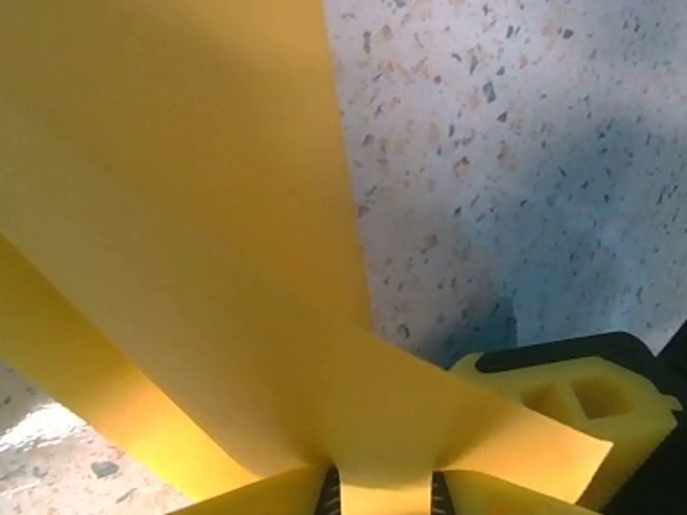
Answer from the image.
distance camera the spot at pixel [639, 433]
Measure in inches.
5.0 inches
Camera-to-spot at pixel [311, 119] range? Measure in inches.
4.4 inches
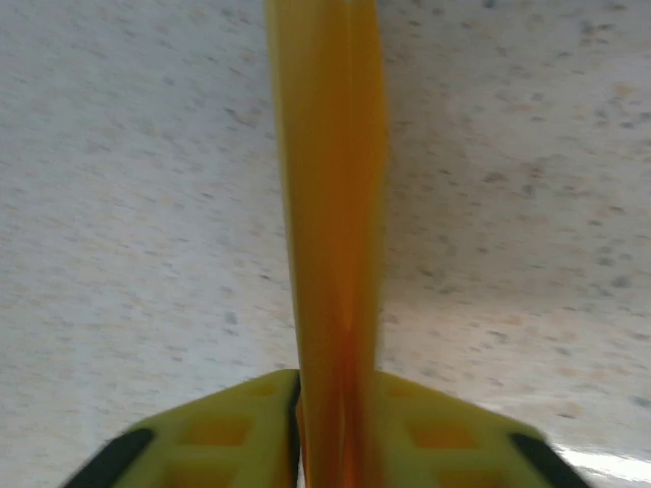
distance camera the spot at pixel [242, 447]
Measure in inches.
2.4 inches
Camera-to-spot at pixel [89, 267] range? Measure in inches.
8.3 inches
